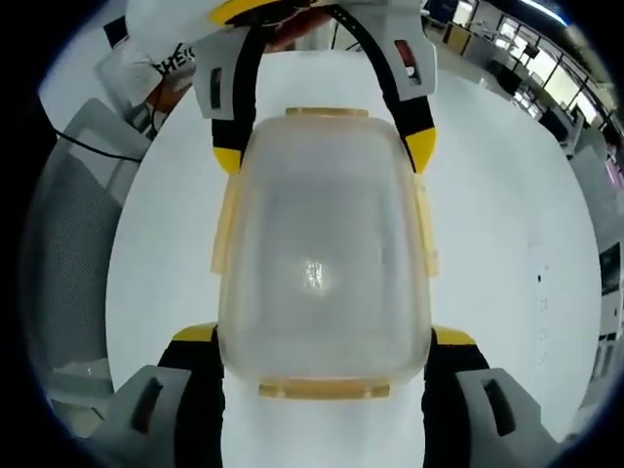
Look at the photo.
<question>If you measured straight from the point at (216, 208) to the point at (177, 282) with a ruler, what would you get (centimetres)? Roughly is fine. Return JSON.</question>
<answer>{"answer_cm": 8}</answer>
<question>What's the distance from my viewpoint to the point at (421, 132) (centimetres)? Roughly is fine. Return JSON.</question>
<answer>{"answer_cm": 9}</answer>
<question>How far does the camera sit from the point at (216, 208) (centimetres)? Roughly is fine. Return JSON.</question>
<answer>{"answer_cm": 19}</answer>
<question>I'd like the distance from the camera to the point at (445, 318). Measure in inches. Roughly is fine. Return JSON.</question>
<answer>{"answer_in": 6}</answer>
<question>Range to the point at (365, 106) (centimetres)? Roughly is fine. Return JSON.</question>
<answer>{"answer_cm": 24}</answer>
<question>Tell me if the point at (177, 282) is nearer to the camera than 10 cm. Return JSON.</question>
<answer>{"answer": false}</answer>
